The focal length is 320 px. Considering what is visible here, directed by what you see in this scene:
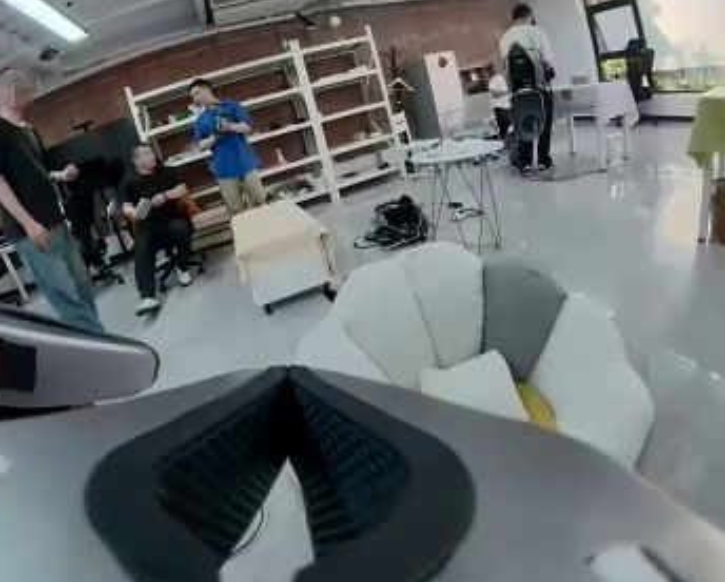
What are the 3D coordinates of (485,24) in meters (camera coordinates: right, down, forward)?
(2.338, -4.292, 4.158)

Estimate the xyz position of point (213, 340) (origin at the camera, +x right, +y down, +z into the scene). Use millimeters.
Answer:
(-811, 304, 1675)

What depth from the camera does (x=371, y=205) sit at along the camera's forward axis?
10.646 ft

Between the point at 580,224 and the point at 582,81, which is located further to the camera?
the point at 582,81

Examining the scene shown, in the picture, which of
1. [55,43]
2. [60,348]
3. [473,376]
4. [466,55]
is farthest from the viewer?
[466,55]

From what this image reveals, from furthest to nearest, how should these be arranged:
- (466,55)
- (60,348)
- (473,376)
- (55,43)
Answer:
1. (466,55)
2. (55,43)
3. (473,376)
4. (60,348)

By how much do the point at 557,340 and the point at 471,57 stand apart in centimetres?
534.6

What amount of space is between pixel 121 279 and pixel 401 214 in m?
2.87

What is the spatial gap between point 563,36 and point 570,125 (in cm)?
257.2

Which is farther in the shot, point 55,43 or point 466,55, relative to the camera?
point 466,55

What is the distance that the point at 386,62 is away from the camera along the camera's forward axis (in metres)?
3.72

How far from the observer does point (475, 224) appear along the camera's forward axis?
92.03 inches

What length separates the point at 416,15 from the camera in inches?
146.53

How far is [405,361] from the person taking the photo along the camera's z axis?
85.4 cm

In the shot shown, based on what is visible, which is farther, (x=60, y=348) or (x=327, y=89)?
(x=327, y=89)

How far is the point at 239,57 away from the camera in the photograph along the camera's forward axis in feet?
10.12

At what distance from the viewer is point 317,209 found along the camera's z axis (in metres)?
3.54

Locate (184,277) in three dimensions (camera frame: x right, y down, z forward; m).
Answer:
(-1.454, -0.064, 2.373)

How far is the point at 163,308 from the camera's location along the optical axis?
2.08 meters

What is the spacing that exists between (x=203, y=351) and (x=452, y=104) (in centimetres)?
426.8

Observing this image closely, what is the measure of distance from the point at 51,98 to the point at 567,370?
526.1 centimetres

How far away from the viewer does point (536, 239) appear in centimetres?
197.3

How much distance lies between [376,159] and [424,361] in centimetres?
401.1
